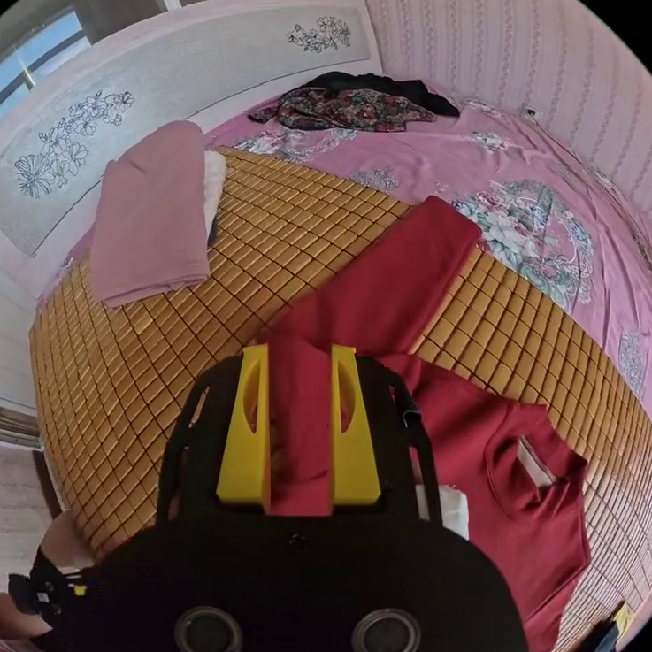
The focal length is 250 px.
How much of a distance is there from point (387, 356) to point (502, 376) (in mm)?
152

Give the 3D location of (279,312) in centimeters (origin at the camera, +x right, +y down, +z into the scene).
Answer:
(-5.9, -1.8, 31.5)

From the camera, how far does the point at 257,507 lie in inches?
2.05

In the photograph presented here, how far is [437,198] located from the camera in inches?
15.15

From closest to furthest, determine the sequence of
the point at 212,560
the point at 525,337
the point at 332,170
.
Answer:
the point at 212,560
the point at 525,337
the point at 332,170

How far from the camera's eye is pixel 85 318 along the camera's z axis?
1.183 feet

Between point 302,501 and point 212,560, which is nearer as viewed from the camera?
point 212,560

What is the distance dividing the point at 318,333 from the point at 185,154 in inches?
15.01

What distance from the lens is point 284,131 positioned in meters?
0.593

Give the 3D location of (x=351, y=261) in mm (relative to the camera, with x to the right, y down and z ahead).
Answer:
(37, -91, 344)

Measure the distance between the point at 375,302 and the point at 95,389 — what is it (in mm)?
454

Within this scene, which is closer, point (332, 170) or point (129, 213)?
point (129, 213)

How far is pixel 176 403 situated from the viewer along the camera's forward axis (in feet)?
0.884

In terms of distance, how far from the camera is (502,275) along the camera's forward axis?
12.64 inches

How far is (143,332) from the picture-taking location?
325 millimetres

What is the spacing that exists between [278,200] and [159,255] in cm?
23.4

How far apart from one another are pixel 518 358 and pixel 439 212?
0.253 meters

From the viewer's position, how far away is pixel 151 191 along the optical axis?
321 mm

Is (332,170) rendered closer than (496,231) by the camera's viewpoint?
No

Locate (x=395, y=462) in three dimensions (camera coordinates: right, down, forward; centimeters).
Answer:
(2.1, 3.9, 6.5)

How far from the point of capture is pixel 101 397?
0.279m

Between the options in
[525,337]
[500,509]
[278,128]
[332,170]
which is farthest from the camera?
[278,128]

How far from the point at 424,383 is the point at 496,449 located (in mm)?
112
